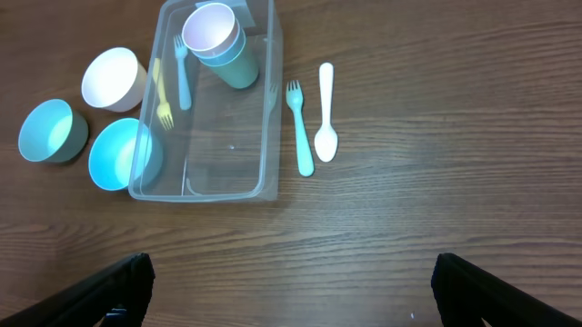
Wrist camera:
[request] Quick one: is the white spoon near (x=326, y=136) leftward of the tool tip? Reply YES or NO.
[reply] NO.
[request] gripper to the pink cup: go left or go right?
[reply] The answer is left.
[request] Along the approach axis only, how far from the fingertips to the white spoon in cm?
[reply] 33.2 cm or so.
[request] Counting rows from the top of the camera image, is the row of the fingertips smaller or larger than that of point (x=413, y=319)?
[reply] The row number is smaller for the fingertips.
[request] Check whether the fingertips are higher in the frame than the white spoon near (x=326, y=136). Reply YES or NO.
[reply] NO.
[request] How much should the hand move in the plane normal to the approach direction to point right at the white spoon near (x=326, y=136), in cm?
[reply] Shift 5.2 cm right and 7.2 cm down.
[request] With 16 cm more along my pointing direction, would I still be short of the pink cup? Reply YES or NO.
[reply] YES.
